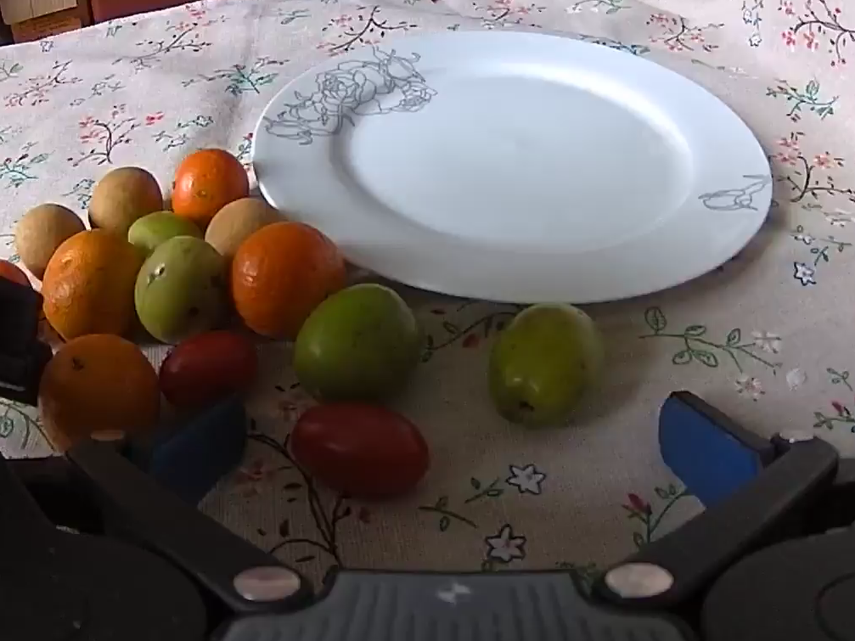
The red fruit at x=363, y=450 measures 3.0 cm across.
Of the red fruit at x=363, y=450 and the white plate, the camera is closer to the red fruit.
